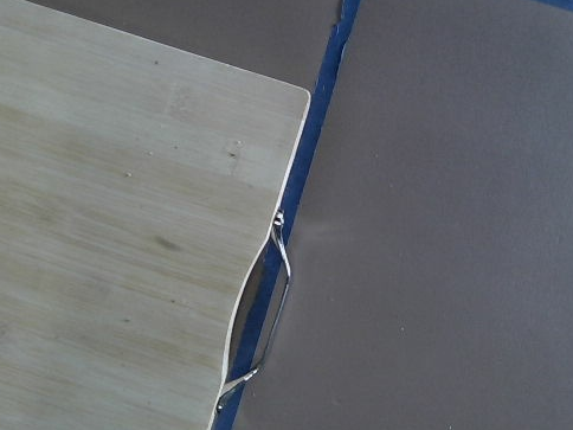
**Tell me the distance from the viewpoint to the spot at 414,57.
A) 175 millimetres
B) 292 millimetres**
B

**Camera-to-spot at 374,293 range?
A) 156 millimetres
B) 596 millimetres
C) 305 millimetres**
C

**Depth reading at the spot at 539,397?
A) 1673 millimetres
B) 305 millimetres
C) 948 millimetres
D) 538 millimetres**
B

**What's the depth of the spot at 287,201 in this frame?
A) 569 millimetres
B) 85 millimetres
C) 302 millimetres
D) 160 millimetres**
C

